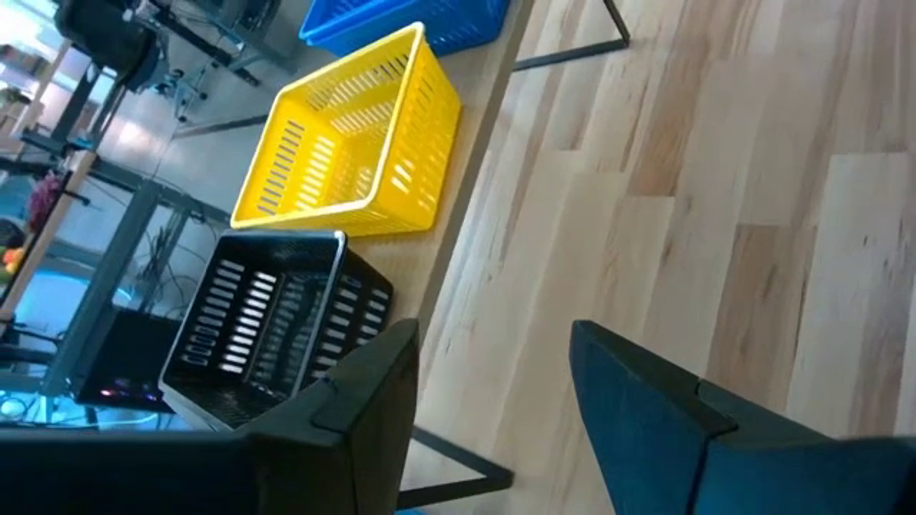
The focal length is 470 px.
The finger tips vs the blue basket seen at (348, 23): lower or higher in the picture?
lower
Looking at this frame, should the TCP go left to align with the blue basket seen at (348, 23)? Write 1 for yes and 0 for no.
1
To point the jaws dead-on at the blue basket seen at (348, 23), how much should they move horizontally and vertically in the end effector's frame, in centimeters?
left 8.9 / up 10.1
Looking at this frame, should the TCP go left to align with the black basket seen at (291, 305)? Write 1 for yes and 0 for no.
1
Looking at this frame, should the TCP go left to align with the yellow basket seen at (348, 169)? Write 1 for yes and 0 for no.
1
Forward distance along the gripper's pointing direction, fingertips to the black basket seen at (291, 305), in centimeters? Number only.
22.4
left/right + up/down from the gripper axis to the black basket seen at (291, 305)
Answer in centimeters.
left 14.1 / down 9.7
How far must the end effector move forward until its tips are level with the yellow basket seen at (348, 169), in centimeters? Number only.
27.8
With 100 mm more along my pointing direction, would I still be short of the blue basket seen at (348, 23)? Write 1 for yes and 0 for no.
1
